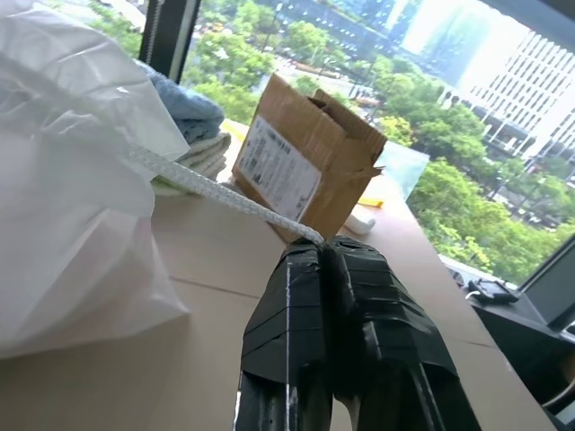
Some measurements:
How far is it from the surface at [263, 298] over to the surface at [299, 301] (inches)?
Approximately 0.4 in
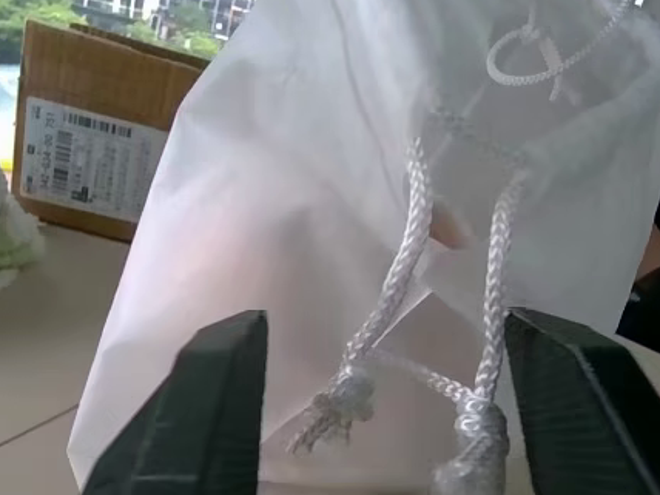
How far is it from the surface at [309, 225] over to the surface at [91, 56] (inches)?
Approximately 16.5 in
